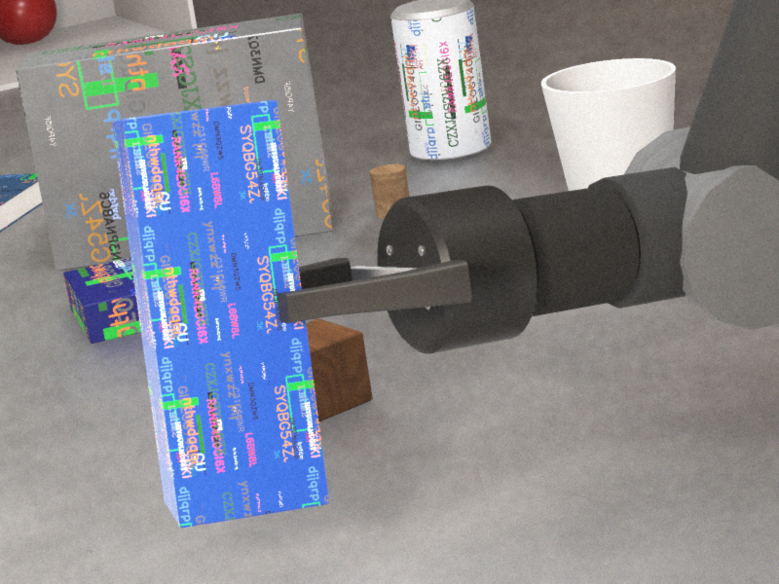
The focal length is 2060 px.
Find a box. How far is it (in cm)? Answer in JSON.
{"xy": [220, 312], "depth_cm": 91.1}
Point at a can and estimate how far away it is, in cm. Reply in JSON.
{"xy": [441, 80], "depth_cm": 161.6}
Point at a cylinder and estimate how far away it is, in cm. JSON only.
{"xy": [388, 187], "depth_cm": 150.6}
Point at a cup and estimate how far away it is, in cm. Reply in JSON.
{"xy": [610, 116], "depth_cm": 135.8}
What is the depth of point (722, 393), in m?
1.109
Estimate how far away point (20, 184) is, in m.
1.686
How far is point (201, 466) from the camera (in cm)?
91.4
